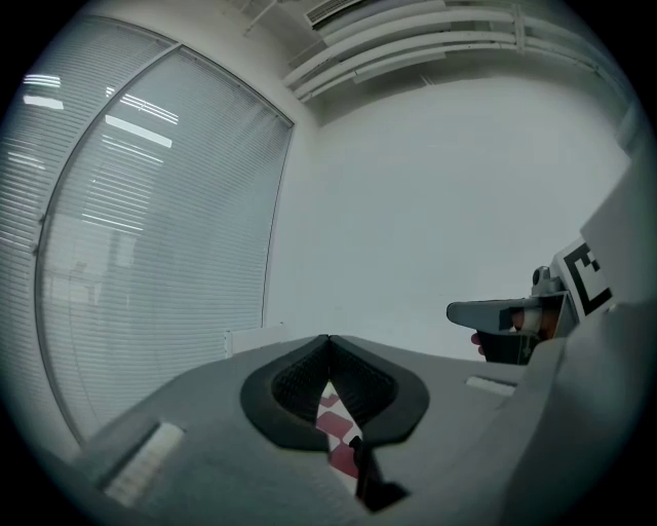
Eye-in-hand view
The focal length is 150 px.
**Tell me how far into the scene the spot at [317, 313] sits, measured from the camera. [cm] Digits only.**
89.6

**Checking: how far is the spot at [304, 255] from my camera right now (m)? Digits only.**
1.030

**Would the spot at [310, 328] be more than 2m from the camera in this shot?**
No.

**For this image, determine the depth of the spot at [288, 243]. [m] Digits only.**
0.966

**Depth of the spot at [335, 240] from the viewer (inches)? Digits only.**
36.3

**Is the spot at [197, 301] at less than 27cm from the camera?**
No.

